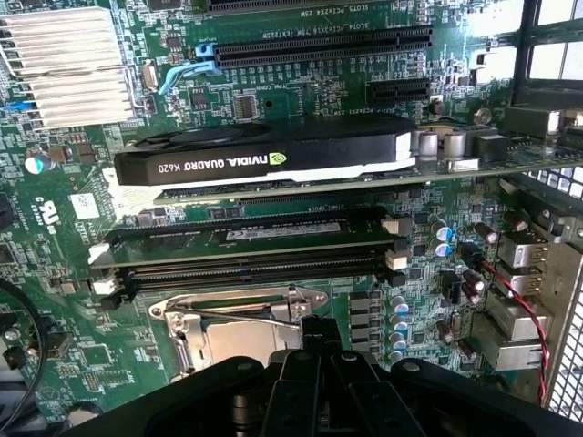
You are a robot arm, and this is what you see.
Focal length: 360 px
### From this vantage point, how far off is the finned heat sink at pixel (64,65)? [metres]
0.147 m.

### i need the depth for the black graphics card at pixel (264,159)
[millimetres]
102 mm.

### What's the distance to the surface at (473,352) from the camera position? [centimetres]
21.0 cm.

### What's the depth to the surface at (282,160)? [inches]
4.0 in.

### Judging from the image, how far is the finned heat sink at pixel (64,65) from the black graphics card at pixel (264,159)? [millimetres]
109 mm.

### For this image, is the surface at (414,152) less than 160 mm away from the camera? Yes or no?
Yes.

